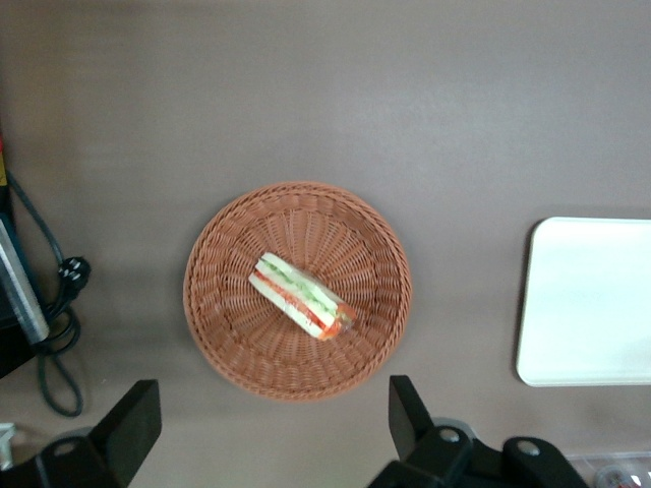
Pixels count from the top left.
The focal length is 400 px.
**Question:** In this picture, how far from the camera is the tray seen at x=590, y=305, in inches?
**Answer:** 24.0

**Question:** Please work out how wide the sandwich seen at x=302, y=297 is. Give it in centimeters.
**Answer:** 5.2

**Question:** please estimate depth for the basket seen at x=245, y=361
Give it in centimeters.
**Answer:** 53.8

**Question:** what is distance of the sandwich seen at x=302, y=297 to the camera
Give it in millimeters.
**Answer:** 462

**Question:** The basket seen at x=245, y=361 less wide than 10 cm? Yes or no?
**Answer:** no

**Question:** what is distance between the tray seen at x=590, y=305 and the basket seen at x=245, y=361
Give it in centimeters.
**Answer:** 53.0

